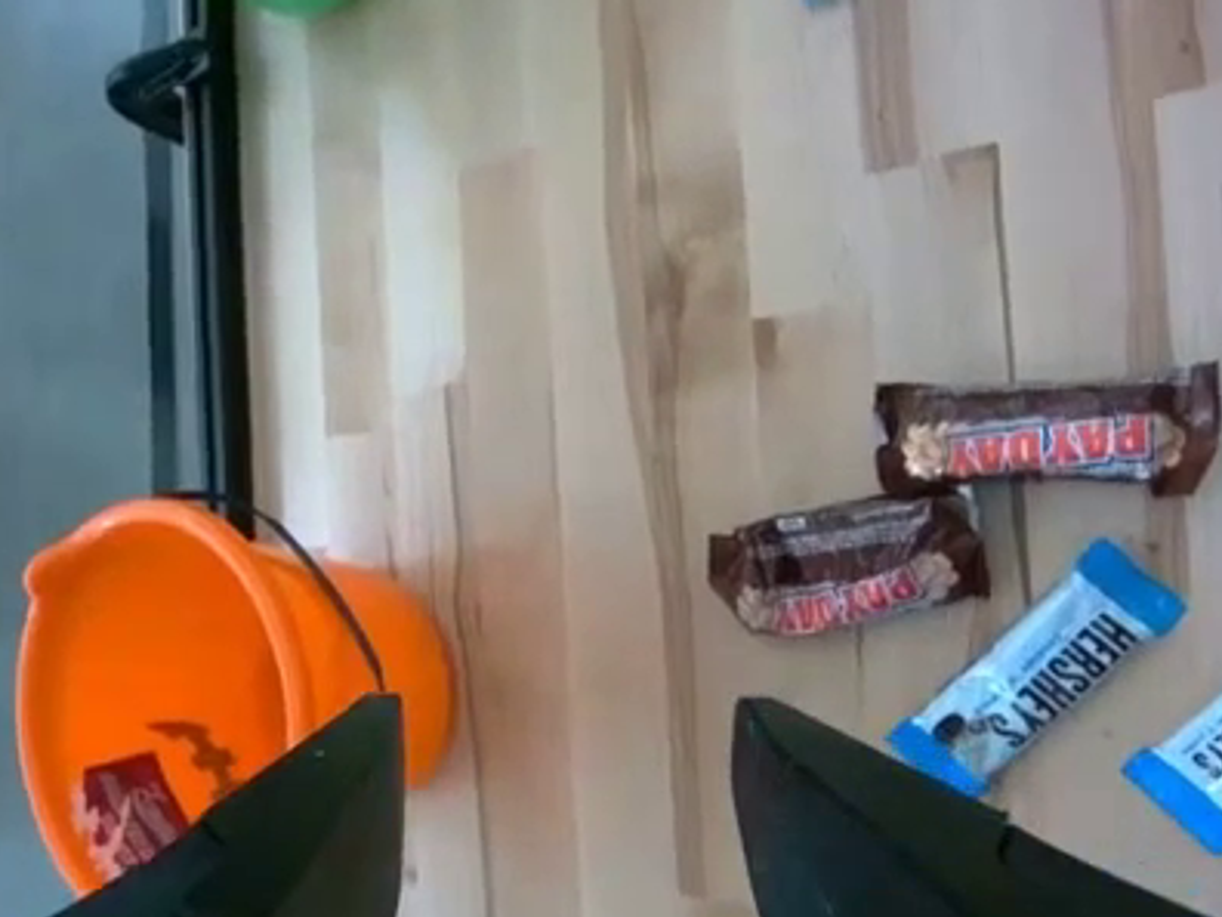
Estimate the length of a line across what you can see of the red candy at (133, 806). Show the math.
Actual span ≈ 4.0 cm
Endpoints: (84, 830), (170, 789)
Span in pixels = √((170 − 84)² + (830 − 789)²) = 95 px
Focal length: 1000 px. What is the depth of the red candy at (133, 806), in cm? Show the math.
Distance = focal length × actual span / span in pixels = 1000 × 4.0 / 95 = 42.1 cm
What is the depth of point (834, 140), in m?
0.362
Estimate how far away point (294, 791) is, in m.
0.080
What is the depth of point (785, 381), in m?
0.374
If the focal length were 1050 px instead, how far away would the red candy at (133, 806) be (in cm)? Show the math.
Distance = focal length × actual span / span in pixels = 1050 × 4.0 / 95 = 44.2 cm
